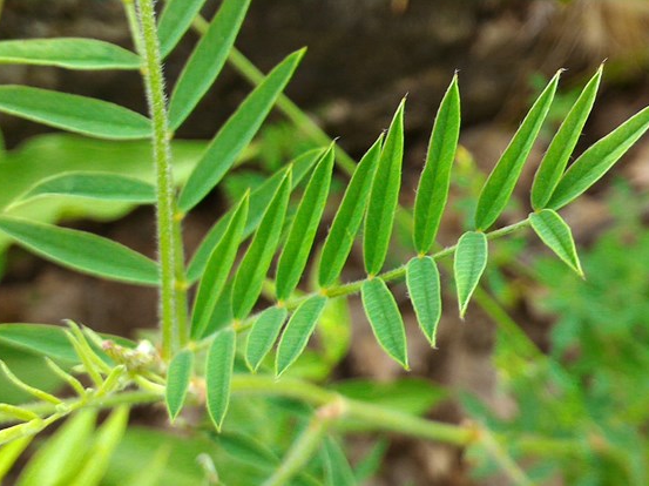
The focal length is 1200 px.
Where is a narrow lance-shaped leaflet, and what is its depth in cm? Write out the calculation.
Position in the image: (437, 169)
Endpoints: (420, 254), (455, 75)
Apparent span = sqrt((455 - 420)^2 + (254 - 75)^2) = 182 px
Real span: about 2.0 cm
Distance = focal length * real span / apparent span = 1200 * 2.0 / 182 = 13.2 cm
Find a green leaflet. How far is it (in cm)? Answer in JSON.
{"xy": [51, 54], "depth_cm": 14.4}
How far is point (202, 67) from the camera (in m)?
0.15
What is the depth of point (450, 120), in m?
0.13
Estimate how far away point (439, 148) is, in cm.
13.3
